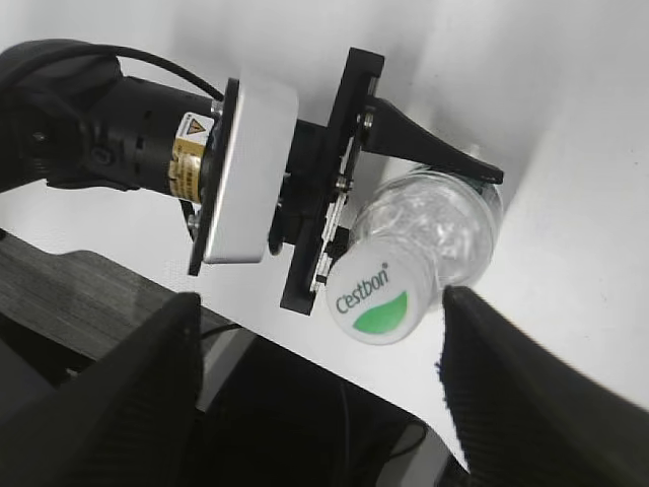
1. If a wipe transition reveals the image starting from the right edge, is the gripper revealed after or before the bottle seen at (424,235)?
after
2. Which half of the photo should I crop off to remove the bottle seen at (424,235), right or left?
right
